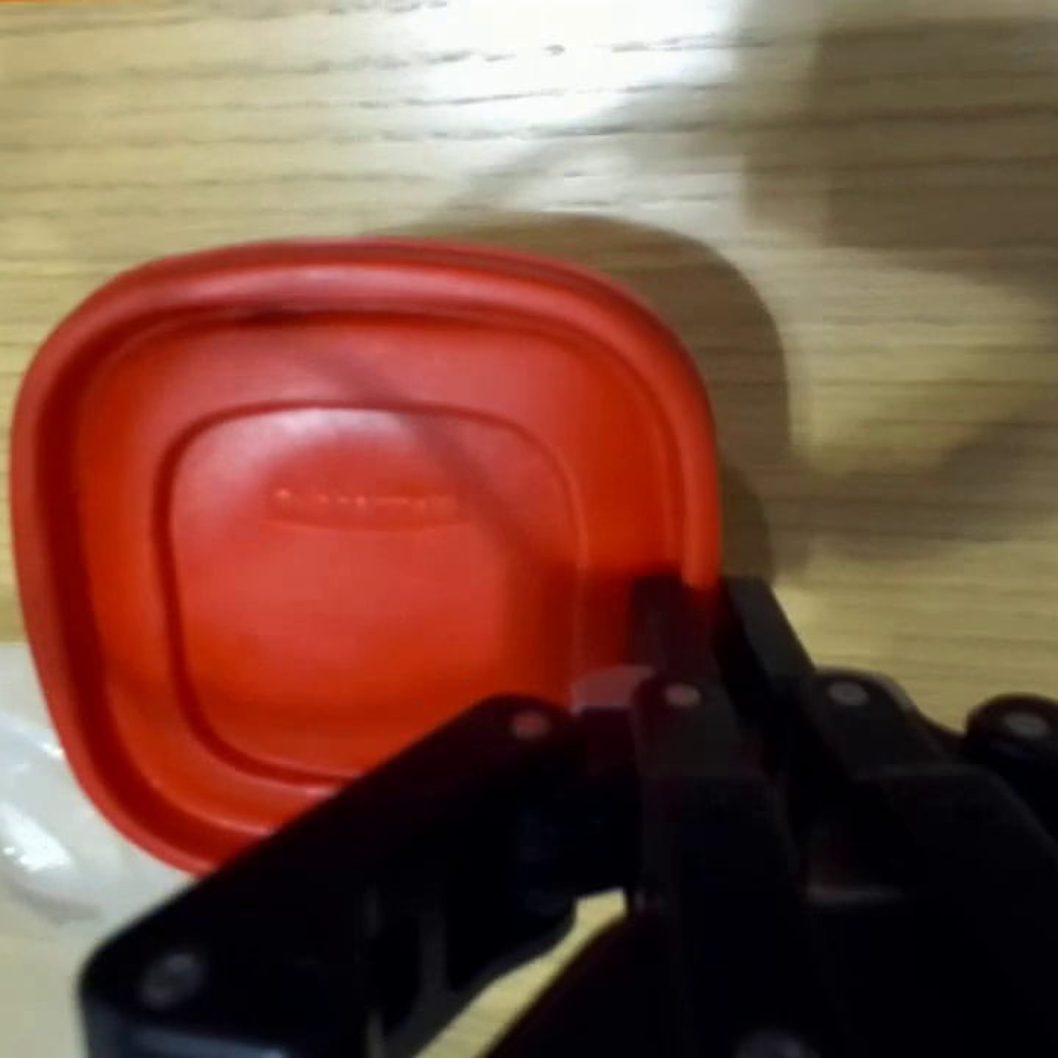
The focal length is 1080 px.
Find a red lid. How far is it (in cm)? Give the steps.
Location: (366, 438)
Opposite edges: (29, 635), (671, 332)
Apparent size = √((671 − 29)² + (635 − 332)²) = 710 px
Physical size ≈ 11.6 cm
Depth = focal length × physical size ÷ apparent size = 1080 × 11.6 ÷ 710 = 17.6 cm
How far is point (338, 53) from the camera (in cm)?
22.4
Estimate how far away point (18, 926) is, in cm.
32.0
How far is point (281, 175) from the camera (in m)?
0.236
